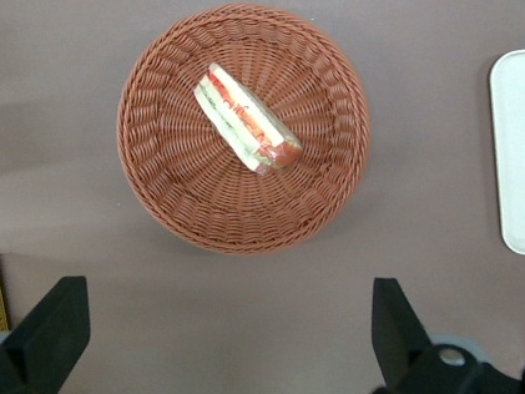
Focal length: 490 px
Input: Would lifting the basket at (155, 186) straight up in the picture leave it on the left side of the image?
1: yes
2: no
Output: 1
Input: Would the gripper need to open wider for the sandwich than for the basket at (155, 186)?
1: yes
2: no
Output: 2
Input: Is the sandwich less likely than the basket at (155, 186) to fit entirely within the robot hand?
1: no
2: yes
Output: 1
